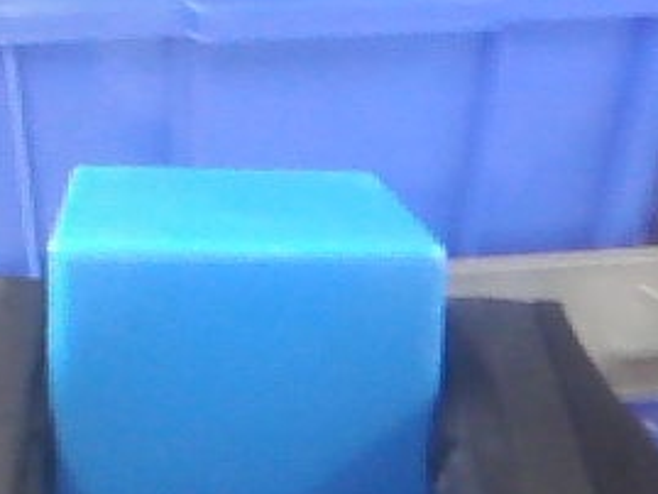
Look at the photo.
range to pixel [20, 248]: 22.2 inches
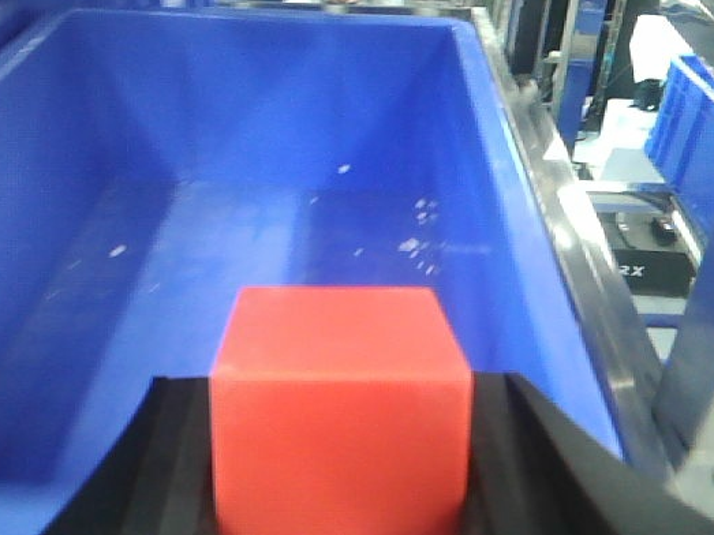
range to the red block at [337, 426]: 3.3 inches
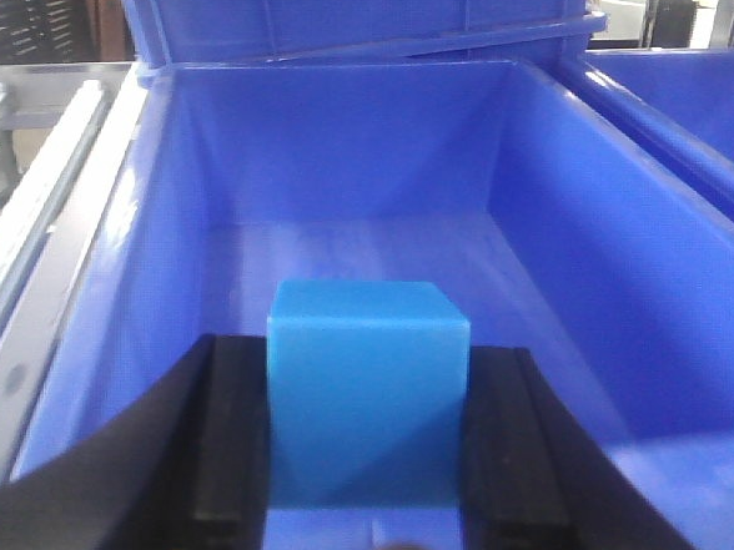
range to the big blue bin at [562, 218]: 20.8 inches
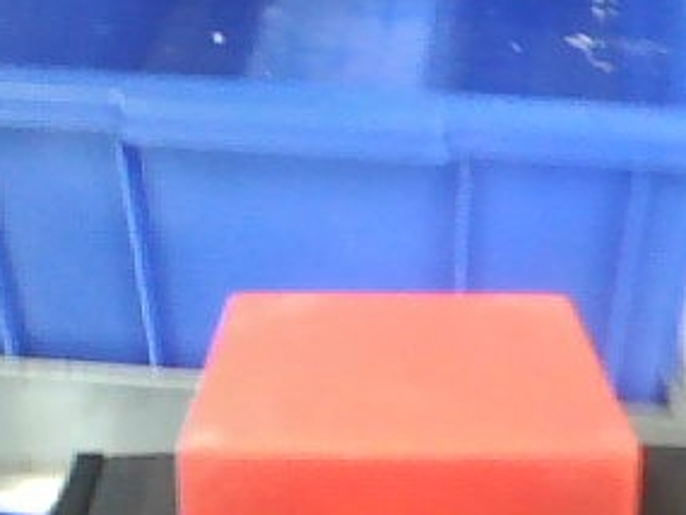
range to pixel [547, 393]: 3.7 inches
